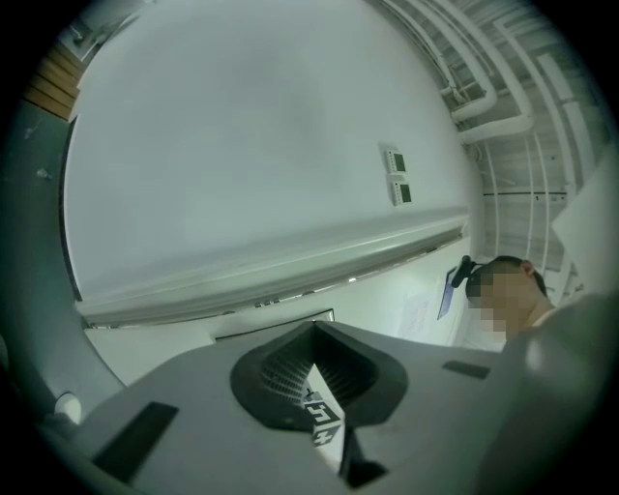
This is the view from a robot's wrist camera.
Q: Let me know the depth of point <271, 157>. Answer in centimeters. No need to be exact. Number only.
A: 36
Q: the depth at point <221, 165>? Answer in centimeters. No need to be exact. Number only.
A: 33
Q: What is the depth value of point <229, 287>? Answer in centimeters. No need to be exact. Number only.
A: 36
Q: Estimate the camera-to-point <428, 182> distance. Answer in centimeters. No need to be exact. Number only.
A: 52
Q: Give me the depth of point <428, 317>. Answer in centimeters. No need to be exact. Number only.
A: 58
